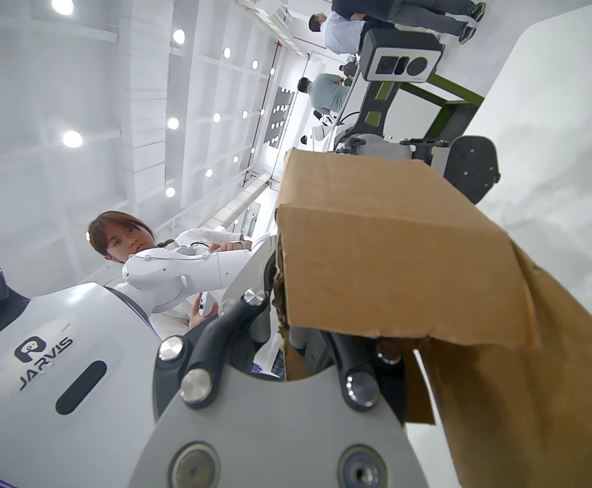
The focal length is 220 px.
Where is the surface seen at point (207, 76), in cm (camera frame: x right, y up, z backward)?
(-167.4, 316.0, -440.2)

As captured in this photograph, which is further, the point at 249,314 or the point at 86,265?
the point at 86,265

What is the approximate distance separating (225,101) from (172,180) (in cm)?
227.8

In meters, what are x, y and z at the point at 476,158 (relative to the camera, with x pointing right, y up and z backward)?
(0.149, 0.057, -0.167)

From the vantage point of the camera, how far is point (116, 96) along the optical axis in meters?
3.306

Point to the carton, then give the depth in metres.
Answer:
[392,259], 0.067 metres

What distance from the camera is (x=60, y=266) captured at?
3.291 meters

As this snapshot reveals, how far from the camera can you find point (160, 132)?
13.371 feet

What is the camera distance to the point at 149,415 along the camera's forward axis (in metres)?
0.285

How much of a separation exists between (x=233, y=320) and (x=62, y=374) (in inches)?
13.46

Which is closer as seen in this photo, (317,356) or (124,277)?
(317,356)

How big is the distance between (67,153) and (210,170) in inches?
113.05

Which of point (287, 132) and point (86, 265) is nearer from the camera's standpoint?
point (86, 265)

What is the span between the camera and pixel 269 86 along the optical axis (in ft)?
20.714

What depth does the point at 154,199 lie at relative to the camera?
175.55 inches

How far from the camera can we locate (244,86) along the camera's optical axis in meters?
5.516

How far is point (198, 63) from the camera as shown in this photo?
13.381ft

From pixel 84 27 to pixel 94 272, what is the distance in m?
3.710
